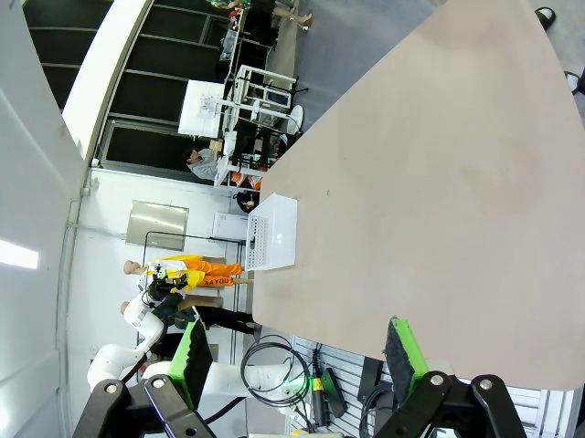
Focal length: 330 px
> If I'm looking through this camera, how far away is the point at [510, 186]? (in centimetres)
The camera is 34.2 centimetres from the point at [510, 186].
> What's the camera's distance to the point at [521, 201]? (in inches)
Somewhere near 12.8 inches.
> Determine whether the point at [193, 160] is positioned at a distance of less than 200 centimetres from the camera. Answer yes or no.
no
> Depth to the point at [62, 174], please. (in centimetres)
Estimated at 311.2 centimetres.
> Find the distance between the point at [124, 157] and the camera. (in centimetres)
421.4 centimetres or so.
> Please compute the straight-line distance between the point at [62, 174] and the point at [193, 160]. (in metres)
It comes to 1.708 metres.
